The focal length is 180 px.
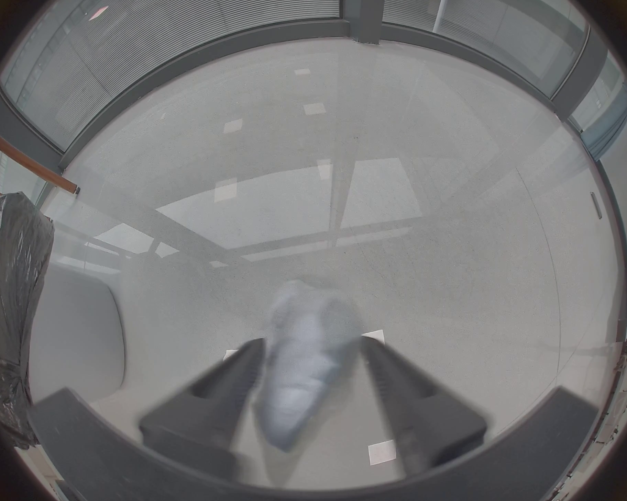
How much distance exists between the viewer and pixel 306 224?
153mm

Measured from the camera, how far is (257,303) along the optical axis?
0.132 meters

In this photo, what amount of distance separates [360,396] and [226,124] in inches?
13.14

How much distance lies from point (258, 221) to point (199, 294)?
0.084 m

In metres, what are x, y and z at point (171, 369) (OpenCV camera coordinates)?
(-0.132, 0.110, 0.118)

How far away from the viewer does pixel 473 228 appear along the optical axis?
0.138m

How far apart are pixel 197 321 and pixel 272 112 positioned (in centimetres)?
26.0

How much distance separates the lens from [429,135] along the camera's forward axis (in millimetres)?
175

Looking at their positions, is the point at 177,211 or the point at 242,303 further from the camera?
the point at 177,211

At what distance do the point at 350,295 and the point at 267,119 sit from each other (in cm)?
23.1

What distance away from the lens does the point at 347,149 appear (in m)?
0.174

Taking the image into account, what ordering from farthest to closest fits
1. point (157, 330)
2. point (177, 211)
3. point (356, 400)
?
point (177, 211), point (157, 330), point (356, 400)

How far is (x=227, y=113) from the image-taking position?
0.209 metres

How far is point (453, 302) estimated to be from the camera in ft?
0.395

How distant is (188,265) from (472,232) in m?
0.275

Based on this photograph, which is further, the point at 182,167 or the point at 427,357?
the point at 182,167

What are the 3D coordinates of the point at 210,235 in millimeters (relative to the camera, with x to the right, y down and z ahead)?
(-98, -14, 156)

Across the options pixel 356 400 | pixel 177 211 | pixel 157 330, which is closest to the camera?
pixel 356 400

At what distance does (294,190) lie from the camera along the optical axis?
0.164 meters

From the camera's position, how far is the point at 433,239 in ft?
0.458

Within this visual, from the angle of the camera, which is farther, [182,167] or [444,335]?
[182,167]

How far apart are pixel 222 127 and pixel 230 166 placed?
0.086 metres

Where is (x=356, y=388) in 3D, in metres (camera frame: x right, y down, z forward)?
(0.032, 0.100, 0.108)
